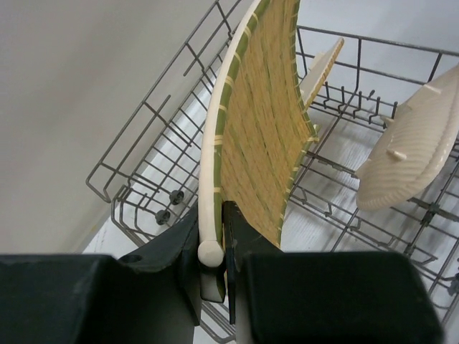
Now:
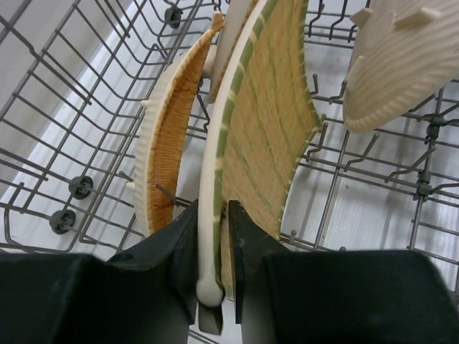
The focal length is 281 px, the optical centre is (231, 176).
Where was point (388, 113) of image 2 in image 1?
[373, 206]
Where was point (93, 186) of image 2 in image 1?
[183, 199]
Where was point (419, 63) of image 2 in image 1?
[390, 184]
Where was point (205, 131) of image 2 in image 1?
hidden
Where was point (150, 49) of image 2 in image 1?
hidden
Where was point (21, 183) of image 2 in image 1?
[146, 194]
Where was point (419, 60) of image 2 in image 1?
[390, 182]
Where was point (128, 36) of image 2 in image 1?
hidden
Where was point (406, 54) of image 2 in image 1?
[386, 174]
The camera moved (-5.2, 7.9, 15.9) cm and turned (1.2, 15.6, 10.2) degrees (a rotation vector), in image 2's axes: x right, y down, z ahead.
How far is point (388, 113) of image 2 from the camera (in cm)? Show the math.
Match in image 1: (373, 206)
Lens distortion: small
With the camera's turn undone = (373, 206) rotated by (-1.2, -15.6, -10.2) degrees = (290, 192)
Parallax in x = 290 - 388 = -98 px
Pixels from centre = 290 - 231 = 59 px
Depth = (focal length * move right - pixels from centre * move ahead) / parallax = (281 * (-5.2) - 59 * 15.9) / (-98) = (-1461.2 - 938.1) / (-98) = -2399.3 / (-98) = 24.5 cm
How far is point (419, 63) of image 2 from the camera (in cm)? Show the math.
Match in image 1: (390, 184)
Lens distortion: small
With the camera's turn undone = (390, 184) rotated by (-1.2, -15.6, -10.2) degrees = (300, 170)
Parallax in x = 300 - 419 = -119 px
Pixels from centre = 300 - 231 = 69 px
Depth = (focal length * move right - pixels from centre * move ahead) / parallax = (281 * (-5.2) - 69 * 15.9) / (-119) = (-1461.2 - 1097.1) / (-119) = -2558.3 / (-119) = 21.5 cm
